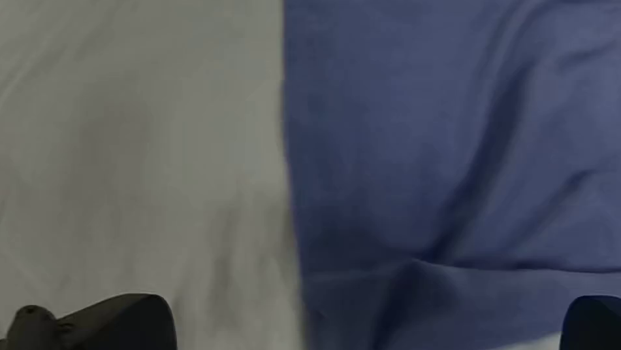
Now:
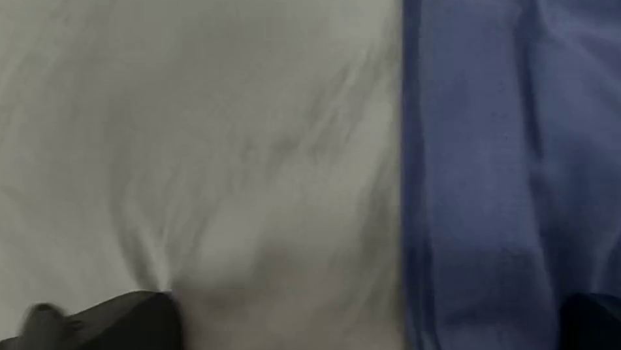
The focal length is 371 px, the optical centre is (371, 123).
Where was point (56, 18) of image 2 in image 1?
[116, 12]
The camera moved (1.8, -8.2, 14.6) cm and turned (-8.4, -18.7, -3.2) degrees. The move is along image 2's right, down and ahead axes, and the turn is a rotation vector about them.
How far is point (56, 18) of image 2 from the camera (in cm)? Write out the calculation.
Match in image 1: (116, 12)
Lens distortion: too large to triangulate
Depth ≈ 10.2 cm
